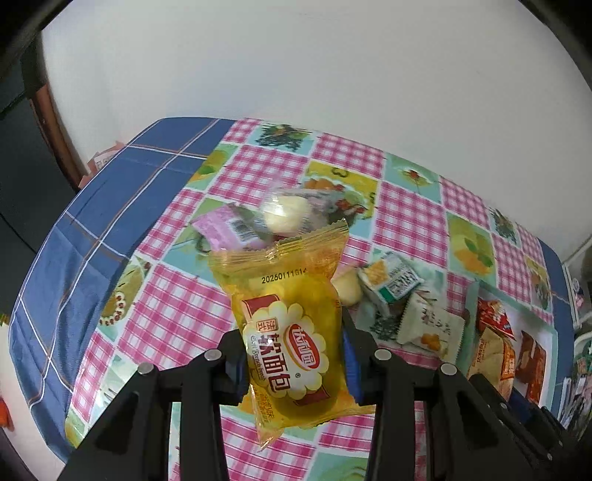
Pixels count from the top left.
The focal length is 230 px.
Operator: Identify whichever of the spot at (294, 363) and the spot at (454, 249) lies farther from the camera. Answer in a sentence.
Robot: The spot at (454, 249) is the more distant one.
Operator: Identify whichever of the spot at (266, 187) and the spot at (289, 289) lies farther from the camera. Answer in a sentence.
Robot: The spot at (266, 187) is the more distant one.
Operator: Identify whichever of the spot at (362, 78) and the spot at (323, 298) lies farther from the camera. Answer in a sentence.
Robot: The spot at (362, 78) is the more distant one.
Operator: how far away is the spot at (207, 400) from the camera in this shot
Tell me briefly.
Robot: About 0.055 m from the camera.
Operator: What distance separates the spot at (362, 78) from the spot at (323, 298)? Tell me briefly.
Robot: approx 0.382 m
